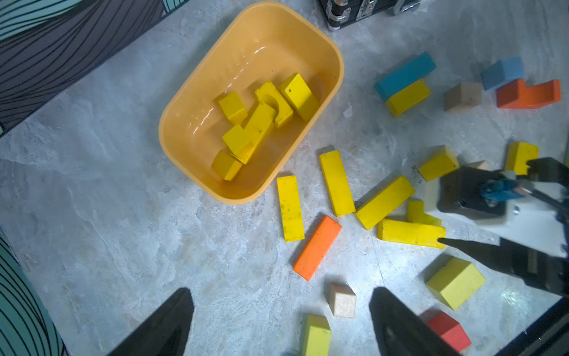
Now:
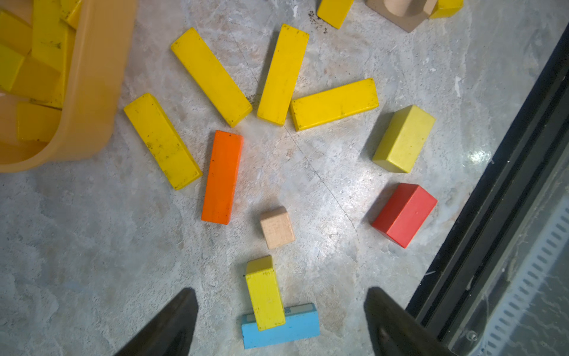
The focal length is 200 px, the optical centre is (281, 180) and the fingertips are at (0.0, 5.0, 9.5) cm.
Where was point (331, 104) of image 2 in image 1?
[410, 232]
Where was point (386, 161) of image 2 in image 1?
[439, 293]
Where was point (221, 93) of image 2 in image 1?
[339, 194]
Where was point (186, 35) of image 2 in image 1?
[332, 152]
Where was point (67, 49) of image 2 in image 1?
[263, 135]
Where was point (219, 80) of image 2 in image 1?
[341, 185]
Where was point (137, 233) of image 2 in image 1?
[245, 255]
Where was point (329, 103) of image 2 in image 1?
[409, 232]
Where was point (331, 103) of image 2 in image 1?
[410, 232]
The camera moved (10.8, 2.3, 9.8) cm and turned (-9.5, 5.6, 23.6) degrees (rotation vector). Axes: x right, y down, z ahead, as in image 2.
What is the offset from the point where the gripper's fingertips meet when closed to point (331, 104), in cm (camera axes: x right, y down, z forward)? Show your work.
Match in image 1: (410, 232)
Lens distortion: small
With the camera's turn undone = (410, 232) rotated by (9.5, -5.6, -23.6) degrees = (386, 149)
Parallax in x = 386 - 331 = 55 px
Pixels from centre = 386 - 281 = 105 px
Depth = (focal length × move right - pixels from centre × move ahead) / parallax = (200 × 10.8 - 105 × 9.8) / 55 = (2160 - 1029) / 55 = 1131 / 55 = 20.6 cm
Right of the camera ≈ 5.1 cm
Down from the camera ≈ -7.3 cm
Offset = (right, down, depth) - fingertips = (5.1, -7.3, 20.6) - (0.0, 5.0, 9.5) = (5.1, -12.3, 11.1) cm
Between the fingers? no
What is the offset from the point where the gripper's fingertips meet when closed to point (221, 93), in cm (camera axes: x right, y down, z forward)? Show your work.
Match in image 1: (339, 194)
Lens distortion: small
With the camera's turn undone = (339, 194) rotated by (9.5, -5.6, -23.6) degrees = (313, 141)
Parallax in x = 313 - 221 = 92 px
Pixels from centre = 313 - 281 = 32 px
Depth = (focal length × move right - pixels from centre × move ahead) / parallax = (200 × 10.8 - 32 × 9.8) / 92 = (2160 - 313.6) / 92 = 1846.4 / 92 = 20.1 cm
Right of the camera ≈ -6.0 cm
Down from the camera ≈ -8.2 cm
Offset = (right, down, depth) - fingertips = (-6.0, -8.2, 20.1) - (0.0, 5.0, 9.5) = (-6.0, -13.2, 10.6) cm
Between the fingers? no
